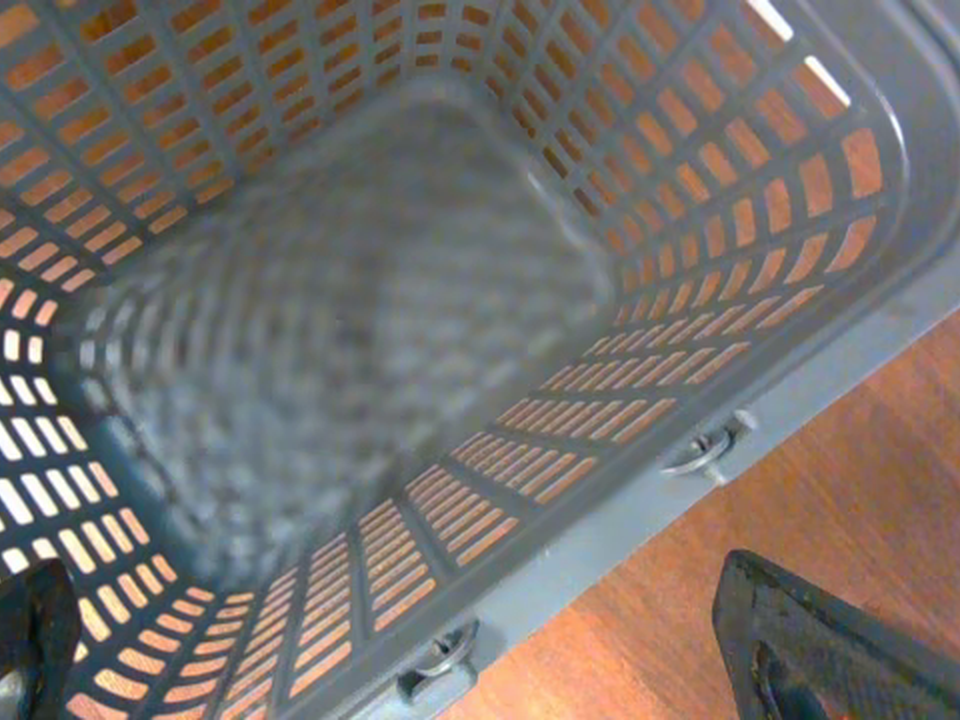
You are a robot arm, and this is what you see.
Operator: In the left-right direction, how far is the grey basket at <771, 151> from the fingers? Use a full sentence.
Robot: With respect to the gripper tips, the lateral displacement of the grey basket at <771, 151> is 0.166 m to the right.
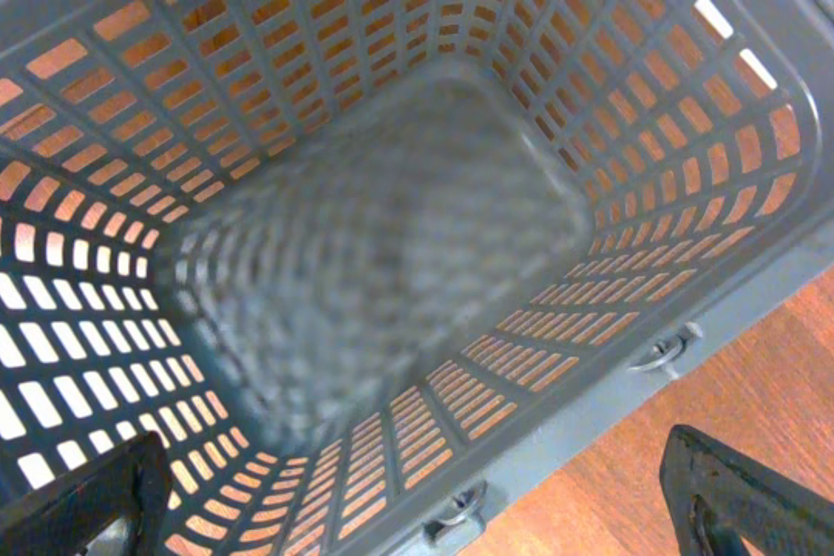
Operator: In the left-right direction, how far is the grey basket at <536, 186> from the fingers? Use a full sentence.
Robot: With respect to the gripper tips, the lateral displacement of the grey basket at <536, 186> is 0.107 m to the right.
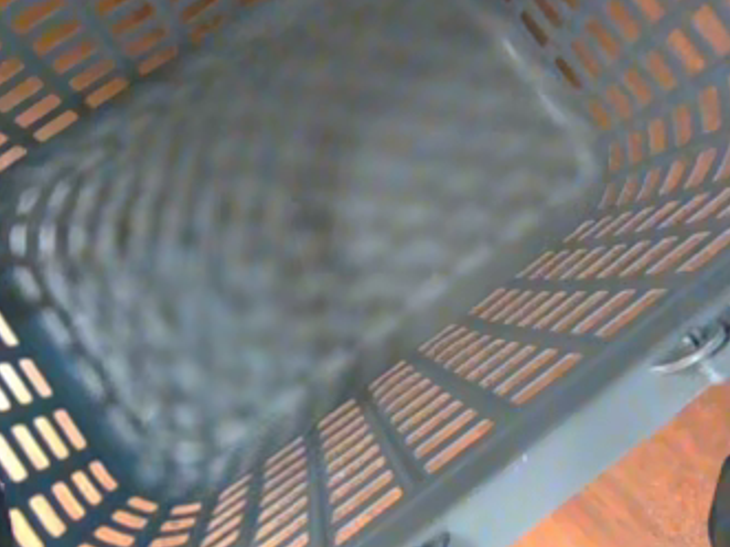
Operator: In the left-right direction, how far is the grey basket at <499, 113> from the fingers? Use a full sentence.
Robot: With respect to the gripper tips, the lateral displacement of the grey basket at <499, 113> is 0.085 m to the right.
